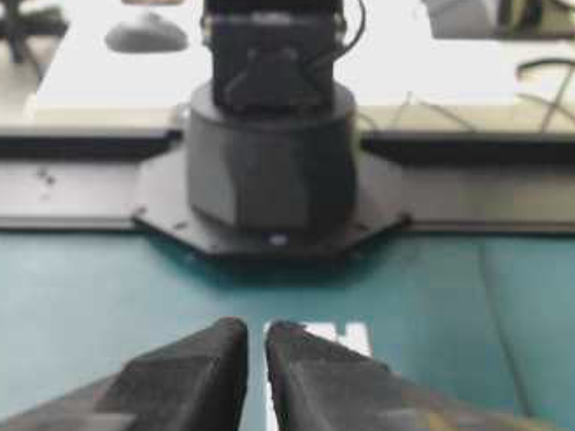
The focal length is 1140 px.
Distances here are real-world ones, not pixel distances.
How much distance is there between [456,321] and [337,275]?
0.085 meters

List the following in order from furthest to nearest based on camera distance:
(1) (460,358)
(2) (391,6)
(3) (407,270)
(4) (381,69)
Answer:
1. (2) (391,6)
2. (4) (381,69)
3. (3) (407,270)
4. (1) (460,358)

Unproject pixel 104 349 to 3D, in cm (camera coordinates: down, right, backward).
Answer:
(7.5, -10.3, -63.7)

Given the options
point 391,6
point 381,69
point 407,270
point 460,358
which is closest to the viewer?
point 460,358

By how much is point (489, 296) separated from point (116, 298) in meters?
0.224

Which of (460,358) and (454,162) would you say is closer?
(460,358)

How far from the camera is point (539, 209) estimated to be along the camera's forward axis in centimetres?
77.4

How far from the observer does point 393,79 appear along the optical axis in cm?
111.9

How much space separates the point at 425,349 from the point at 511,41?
66.6cm

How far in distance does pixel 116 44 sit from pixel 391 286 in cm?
59.8

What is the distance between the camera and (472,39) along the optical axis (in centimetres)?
122.7

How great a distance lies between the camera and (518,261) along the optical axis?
71.8 cm

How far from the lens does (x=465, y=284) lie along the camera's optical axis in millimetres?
699

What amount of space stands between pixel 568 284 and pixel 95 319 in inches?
11.23

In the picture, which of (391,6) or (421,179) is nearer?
(421,179)

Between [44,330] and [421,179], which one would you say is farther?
[421,179]

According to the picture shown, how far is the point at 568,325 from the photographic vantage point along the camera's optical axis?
0.653 metres

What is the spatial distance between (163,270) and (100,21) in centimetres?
62.4

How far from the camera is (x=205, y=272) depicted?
71.2 cm

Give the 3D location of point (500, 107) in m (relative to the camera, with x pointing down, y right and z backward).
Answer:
(-0.099, 0.196, -1.062)

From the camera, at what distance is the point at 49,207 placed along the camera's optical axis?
0.789 meters

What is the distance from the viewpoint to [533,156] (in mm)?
839

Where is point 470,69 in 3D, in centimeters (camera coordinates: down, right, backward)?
(-14.5, 18.2, -114.8)
